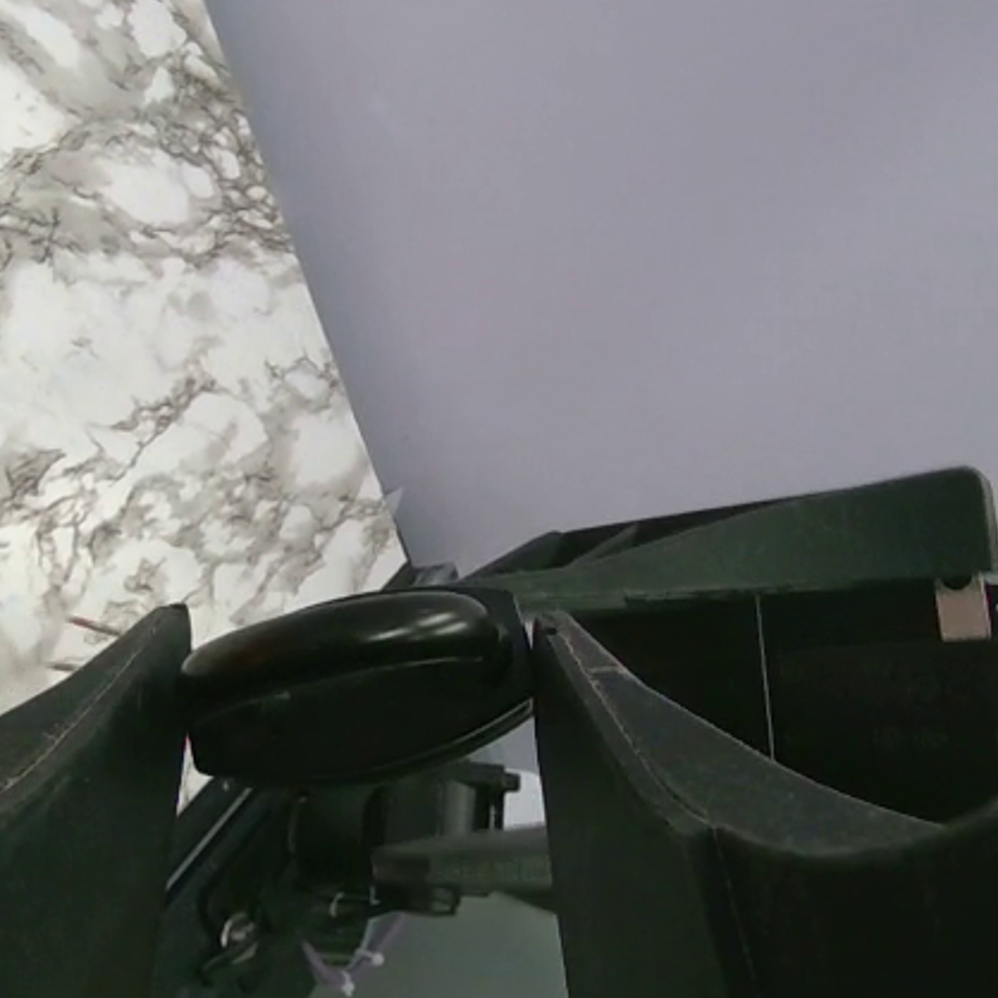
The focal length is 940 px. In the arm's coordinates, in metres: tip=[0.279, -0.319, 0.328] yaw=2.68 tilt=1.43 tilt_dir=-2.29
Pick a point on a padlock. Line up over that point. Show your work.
Padlock: at (354, 686)
Where the gripper would land: (365, 628)
Error right in the image: about -0.014 m
Error up in the image: about -0.012 m
Image right, in the arm's axes = (cos(yaw), sin(yaw)) = (cos(2.68), sin(2.68)) = (-0.895, 0.445)
Image up, in the arm's axes = (-sin(yaw), cos(yaw)) = (-0.445, -0.895)
Move = error right * image right + error up * image up = -0.014 * (-0.895, 0.445) + (-0.012) * (-0.445, -0.895) = (0.018, 0.005) m
Target = tip + move = (0.279, -0.319) + (0.018, 0.005) = (0.297, -0.314) m
Length of the move = sqrt(0.018^2 + 0.005^2) = 0.019 m
Lined up before moving (within 0.02 m)? 0.019 < 0.02, so yes
